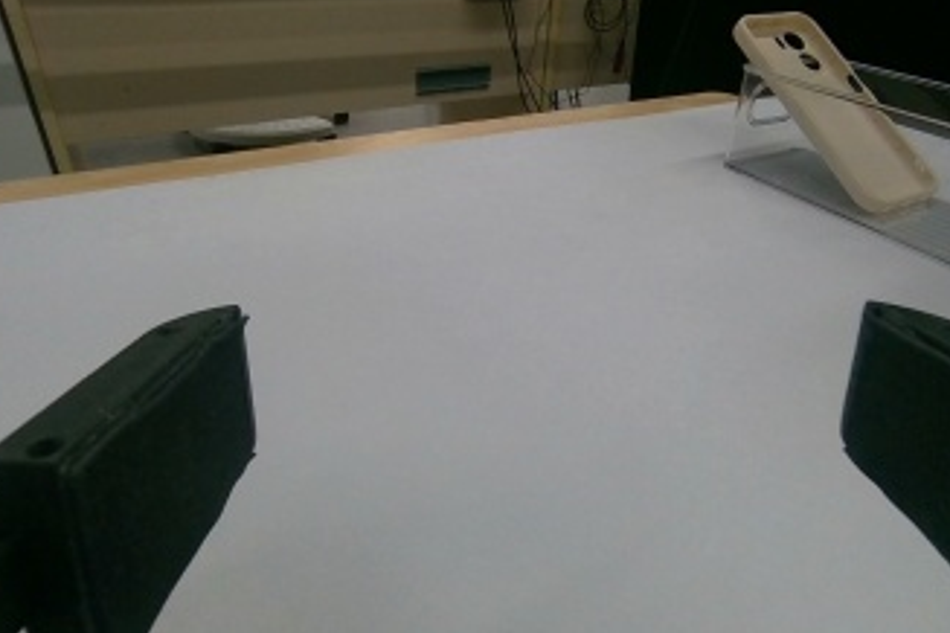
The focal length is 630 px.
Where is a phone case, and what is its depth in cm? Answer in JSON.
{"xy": [884, 172], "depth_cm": 41.8}
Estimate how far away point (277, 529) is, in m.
0.19
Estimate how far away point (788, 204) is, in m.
0.42
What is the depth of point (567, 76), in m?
1.76
